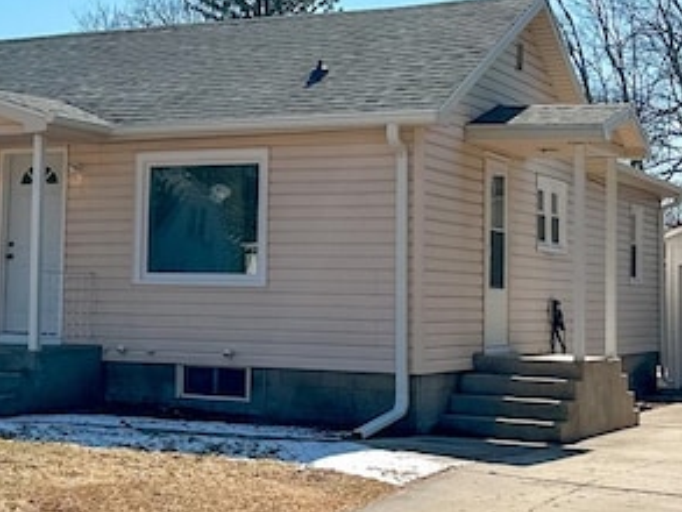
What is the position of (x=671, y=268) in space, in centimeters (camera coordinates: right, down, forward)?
(521, 20, 2044)

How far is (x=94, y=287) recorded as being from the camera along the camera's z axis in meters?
13.9

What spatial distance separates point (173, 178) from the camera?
1357cm

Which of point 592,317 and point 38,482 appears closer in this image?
point 38,482

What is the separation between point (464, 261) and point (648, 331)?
7.33 m

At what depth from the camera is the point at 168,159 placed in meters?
13.5

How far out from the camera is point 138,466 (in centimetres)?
974

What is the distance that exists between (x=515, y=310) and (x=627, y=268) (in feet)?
15.8

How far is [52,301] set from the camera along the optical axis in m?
14.1

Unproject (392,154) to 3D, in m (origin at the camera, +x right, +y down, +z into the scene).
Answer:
(0.49, -0.98, 12.50)

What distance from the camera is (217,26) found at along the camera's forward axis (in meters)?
16.6

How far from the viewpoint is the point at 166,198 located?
13611mm

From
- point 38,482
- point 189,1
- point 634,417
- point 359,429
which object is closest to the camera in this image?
point 38,482

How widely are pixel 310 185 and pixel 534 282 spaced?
3802 mm

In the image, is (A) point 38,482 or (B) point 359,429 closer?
(A) point 38,482

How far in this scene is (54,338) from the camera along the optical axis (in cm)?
1402

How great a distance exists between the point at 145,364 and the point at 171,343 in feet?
1.29

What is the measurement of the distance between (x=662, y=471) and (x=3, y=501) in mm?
5320

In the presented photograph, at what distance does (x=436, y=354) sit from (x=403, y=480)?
3.16 metres

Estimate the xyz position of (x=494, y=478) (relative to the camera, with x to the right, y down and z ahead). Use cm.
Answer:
(117, 168, 997)

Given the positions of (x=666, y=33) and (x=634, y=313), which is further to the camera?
(x=666, y=33)

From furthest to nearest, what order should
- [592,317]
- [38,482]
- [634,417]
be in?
[592,317]
[634,417]
[38,482]

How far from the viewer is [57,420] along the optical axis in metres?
12.6
